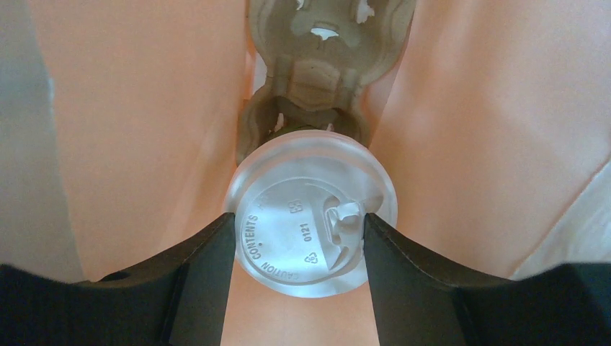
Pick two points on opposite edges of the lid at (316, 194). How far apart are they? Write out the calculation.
True size ≈ 7.9 cm
Edge pixels: (269, 286), (347, 137)
Apparent size = √((347 − 269)² + (286 − 137)²) = 168 px
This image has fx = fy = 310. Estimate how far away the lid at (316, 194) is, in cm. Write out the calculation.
Depth = focal length × true size / apparent size = 310 × 7.9 / 168 = 14.6 cm
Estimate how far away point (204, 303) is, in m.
0.10
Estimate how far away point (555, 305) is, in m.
0.04
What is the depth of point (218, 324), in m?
0.11
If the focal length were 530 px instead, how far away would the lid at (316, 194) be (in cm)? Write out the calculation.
Depth = focal length × true size / apparent size = 530 × 7.9 / 168 = 24.9 cm
